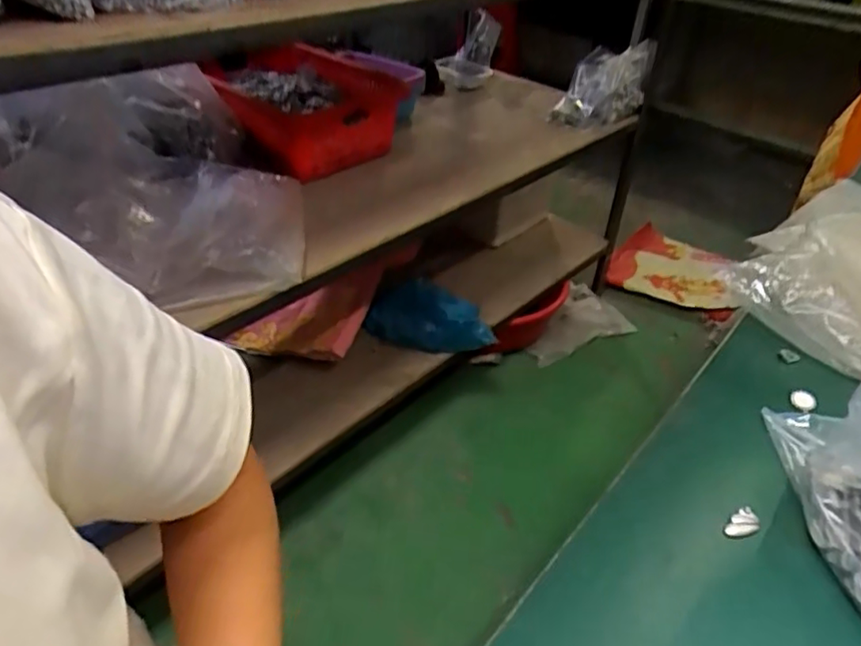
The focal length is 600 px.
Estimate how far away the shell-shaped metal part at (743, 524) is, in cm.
46.0
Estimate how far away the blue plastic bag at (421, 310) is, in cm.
132.2
